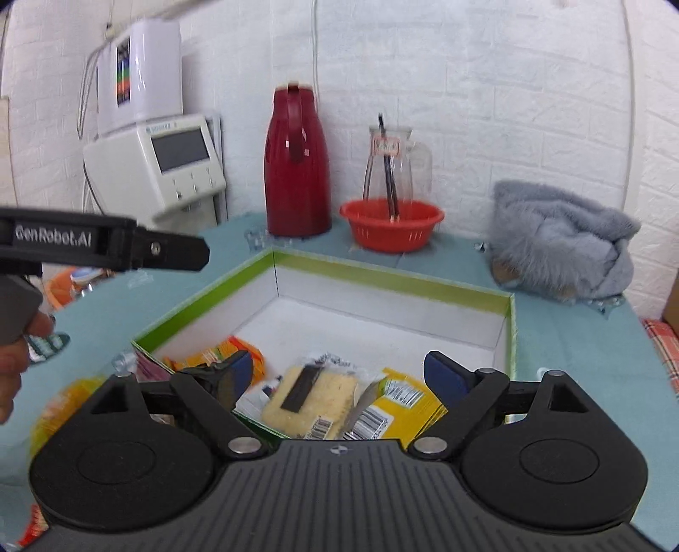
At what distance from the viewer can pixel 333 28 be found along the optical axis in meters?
0.517

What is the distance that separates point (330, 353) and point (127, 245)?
23.4cm

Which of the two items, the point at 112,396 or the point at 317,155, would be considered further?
the point at 317,155

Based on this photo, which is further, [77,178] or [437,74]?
[77,178]

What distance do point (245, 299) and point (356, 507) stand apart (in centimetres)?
32.4

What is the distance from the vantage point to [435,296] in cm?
30.3

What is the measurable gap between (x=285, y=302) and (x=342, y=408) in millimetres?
220

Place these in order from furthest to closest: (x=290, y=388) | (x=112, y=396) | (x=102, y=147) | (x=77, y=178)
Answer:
1. (x=77, y=178)
2. (x=102, y=147)
3. (x=290, y=388)
4. (x=112, y=396)

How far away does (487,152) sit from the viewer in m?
0.517

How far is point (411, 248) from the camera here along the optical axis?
1.710 ft

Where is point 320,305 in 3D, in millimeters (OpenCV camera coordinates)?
(-23, 35, 377)

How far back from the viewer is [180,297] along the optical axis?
0.413 m

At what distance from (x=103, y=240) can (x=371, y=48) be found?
0.624 meters

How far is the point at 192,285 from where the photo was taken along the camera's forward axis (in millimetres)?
445

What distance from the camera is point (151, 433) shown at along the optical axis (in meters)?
0.053

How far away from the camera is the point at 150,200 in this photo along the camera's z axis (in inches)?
24.38

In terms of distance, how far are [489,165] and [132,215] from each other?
831mm

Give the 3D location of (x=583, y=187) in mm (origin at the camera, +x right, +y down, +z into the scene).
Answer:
(462, -169, 452)

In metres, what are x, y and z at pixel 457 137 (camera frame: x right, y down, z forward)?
(0.222, -0.262, 0.529)

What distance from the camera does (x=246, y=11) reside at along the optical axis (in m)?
0.555

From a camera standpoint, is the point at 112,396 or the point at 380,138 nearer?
the point at 112,396

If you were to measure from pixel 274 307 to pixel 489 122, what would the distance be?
19.38 inches

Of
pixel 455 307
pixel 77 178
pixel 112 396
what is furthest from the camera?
pixel 77 178
